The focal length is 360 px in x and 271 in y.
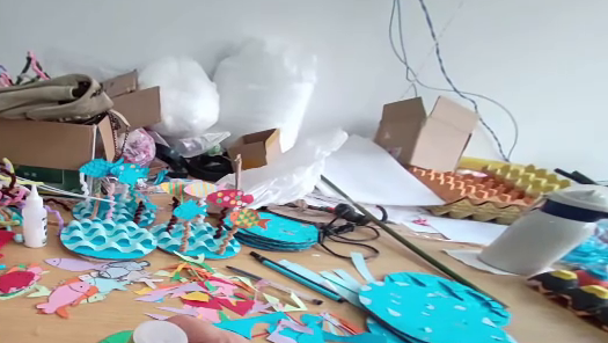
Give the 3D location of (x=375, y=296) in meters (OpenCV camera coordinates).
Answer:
(0.097, 0.207, 0.517)

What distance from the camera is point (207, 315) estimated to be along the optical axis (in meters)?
0.376

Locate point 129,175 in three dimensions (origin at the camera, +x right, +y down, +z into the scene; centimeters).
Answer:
(-27.2, -1.3, 60.4)

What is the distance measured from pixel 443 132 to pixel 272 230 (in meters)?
0.821

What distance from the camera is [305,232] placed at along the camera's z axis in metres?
0.668

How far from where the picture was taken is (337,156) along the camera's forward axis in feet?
4.276

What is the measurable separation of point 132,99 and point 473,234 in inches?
32.47

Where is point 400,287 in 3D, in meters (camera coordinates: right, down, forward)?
(0.133, 0.208, 0.570)

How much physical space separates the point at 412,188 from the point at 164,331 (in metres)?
0.965

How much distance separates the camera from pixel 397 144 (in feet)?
4.224

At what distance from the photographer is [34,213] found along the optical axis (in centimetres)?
39.3

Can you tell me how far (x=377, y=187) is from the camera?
1.109 m

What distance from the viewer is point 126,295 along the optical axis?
1.184 feet

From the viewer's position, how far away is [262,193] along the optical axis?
0.767 m

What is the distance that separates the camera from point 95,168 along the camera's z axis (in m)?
0.577
